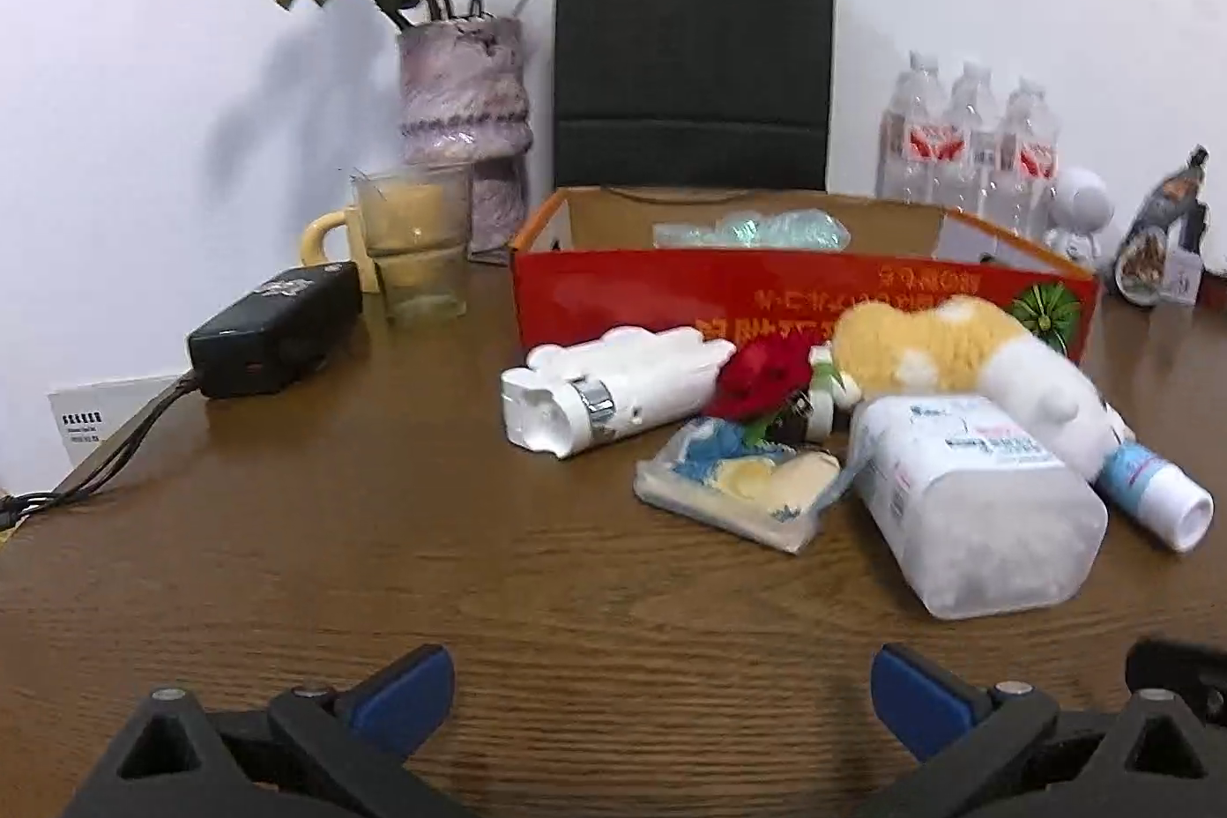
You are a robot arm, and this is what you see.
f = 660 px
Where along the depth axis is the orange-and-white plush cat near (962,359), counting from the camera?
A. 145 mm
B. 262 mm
B

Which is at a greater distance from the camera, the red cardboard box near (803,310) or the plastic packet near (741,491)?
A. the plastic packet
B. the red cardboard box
B

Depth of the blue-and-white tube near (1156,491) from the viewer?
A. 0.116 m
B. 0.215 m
B

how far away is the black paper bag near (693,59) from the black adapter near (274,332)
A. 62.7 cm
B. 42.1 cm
B

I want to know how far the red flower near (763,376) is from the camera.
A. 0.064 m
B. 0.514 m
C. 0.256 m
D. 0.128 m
C

